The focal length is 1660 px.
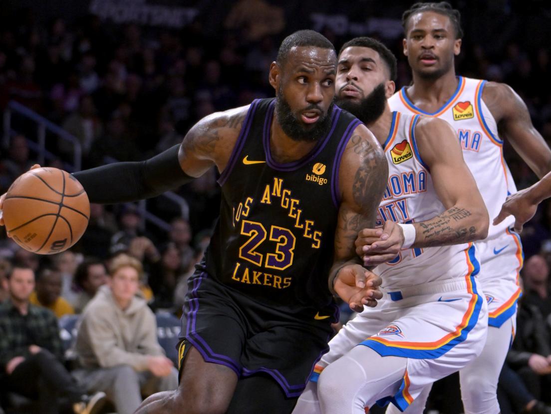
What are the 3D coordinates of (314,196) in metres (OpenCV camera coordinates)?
(0.18, -0.05, 7.61)

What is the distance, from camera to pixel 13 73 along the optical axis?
24206 mm

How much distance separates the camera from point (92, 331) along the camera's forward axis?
14346 mm

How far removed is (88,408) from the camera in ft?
45.1

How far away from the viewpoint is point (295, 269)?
7.69 meters

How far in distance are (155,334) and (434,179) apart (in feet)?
24.6

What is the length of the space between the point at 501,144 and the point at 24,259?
8.70 m

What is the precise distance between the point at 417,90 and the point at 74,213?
3109 millimetres

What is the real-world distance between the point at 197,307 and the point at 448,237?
1.25 metres

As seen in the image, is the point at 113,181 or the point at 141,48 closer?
the point at 113,181

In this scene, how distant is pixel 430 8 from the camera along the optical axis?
405 inches

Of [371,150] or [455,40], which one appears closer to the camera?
[371,150]

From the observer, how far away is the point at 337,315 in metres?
8.27

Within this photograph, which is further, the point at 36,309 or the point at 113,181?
the point at 36,309

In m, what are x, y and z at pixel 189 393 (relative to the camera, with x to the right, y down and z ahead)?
(-0.37, 0.81, 7.20)

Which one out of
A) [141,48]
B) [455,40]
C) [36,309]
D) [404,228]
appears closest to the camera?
[404,228]

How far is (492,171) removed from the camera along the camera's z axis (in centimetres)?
981

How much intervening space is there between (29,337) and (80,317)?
721mm

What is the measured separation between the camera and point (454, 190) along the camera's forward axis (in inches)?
308

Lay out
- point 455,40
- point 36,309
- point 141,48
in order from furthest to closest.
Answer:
point 141,48
point 36,309
point 455,40

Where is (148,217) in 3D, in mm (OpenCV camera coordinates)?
(-1819, 147, 23713)

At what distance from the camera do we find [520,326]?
56.6ft

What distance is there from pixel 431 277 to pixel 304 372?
102cm
